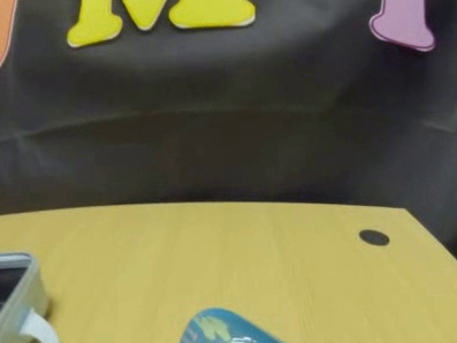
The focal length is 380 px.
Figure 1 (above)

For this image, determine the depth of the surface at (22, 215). around 73.7 centimeters
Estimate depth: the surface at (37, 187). around 76.5 centimeters
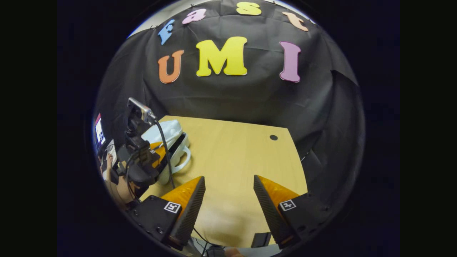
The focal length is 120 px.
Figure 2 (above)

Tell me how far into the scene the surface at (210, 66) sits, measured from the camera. around 64.8 centimeters
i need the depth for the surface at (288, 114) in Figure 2 around 75.9 centimeters
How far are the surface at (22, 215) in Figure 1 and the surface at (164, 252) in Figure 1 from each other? around 42.1 centimeters
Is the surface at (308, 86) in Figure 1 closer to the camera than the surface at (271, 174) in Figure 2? no
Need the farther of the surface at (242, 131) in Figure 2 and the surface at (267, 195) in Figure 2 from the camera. the surface at (242, 131) in Figure 2
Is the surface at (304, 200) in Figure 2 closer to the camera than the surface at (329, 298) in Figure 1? yes
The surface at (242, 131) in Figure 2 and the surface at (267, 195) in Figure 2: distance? around 67.2 centimeters
